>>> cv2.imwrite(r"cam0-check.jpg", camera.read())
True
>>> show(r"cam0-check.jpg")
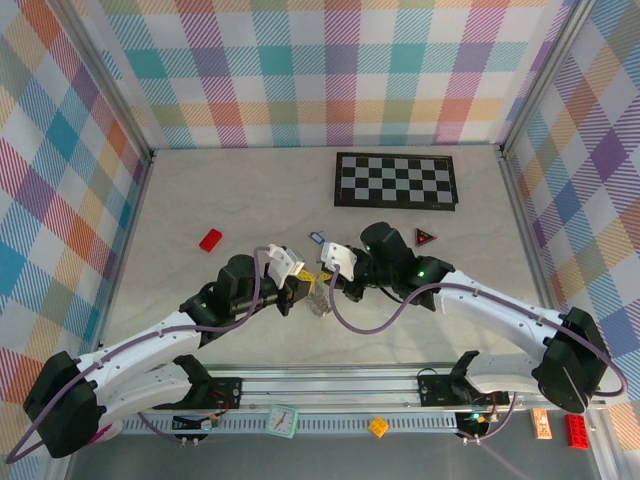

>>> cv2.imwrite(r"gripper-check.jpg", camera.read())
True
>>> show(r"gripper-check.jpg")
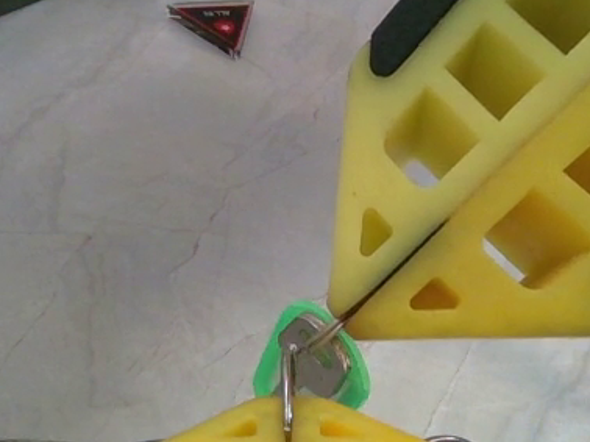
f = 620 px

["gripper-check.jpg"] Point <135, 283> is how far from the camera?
About 29.8 cm.

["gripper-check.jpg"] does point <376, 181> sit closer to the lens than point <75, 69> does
yes

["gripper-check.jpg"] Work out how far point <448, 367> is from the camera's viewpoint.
The camera is 30.9 cm from point <448, 367>.

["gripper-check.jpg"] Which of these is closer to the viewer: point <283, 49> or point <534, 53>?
Pretty sure it's point <534, 53>.

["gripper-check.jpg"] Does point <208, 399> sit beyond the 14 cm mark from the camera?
yes

